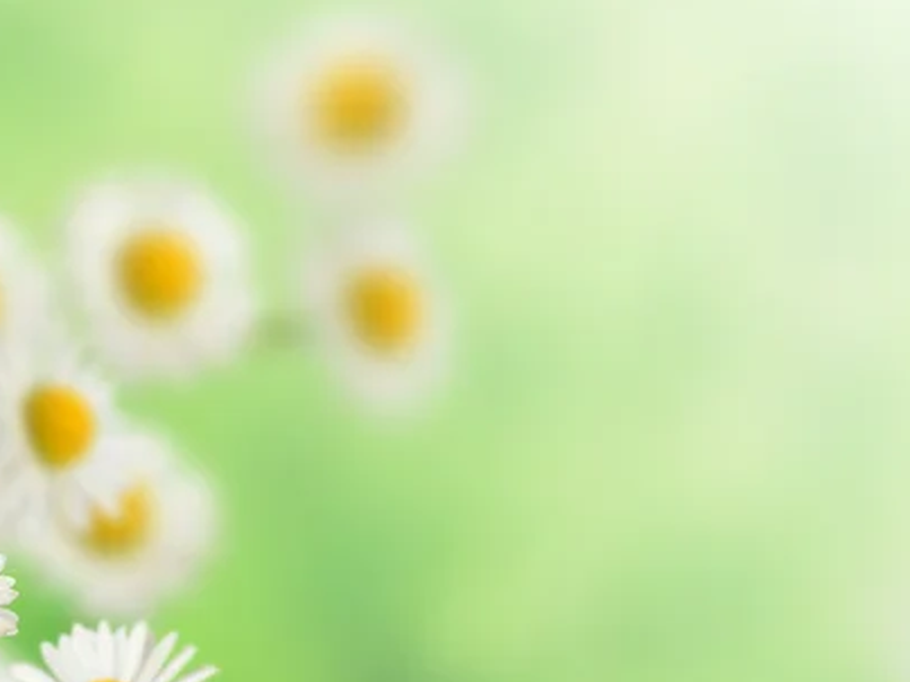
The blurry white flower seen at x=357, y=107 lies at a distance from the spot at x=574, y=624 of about 7.5 cm.
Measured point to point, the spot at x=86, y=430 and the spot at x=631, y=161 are 17.7 cm apart.
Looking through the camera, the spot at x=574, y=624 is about 37.0 cm away.
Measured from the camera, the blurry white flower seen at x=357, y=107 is 35.1 cm away.
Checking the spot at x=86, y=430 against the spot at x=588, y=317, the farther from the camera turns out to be the spot at x=588, y=317.
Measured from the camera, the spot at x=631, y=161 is 38.7 cm away.
